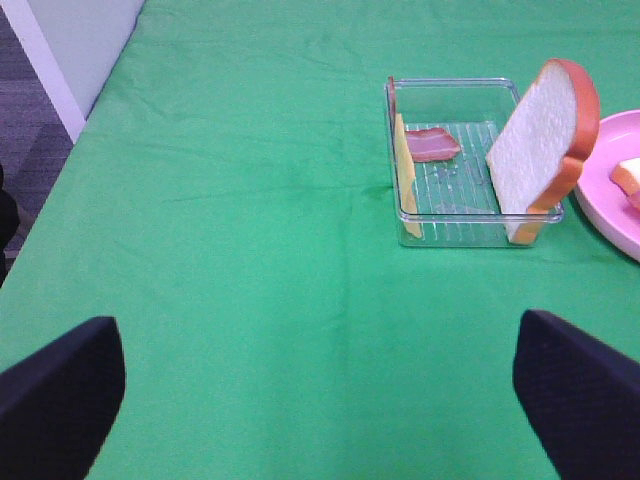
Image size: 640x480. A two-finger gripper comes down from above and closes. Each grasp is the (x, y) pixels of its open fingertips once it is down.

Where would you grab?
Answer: [[383, 181], [425, 179]]

